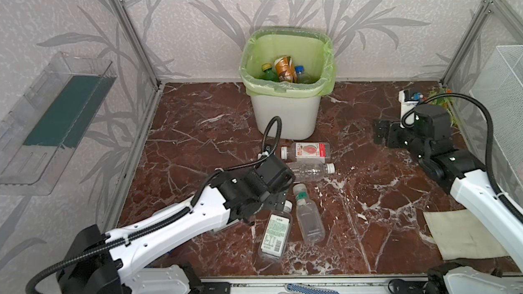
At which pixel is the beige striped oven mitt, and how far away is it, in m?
(450, 231), 0.856 m
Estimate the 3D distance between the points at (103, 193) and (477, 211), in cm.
98.9
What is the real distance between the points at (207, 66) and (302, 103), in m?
0.504
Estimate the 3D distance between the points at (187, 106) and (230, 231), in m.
0.516
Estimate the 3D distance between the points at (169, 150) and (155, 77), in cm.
37.3
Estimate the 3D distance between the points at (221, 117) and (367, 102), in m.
0.557
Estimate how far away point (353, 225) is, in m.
0.872
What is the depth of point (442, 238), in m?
0.847
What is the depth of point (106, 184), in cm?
95.5
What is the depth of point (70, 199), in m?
0.804
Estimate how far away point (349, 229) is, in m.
0.865
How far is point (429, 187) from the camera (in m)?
0.955
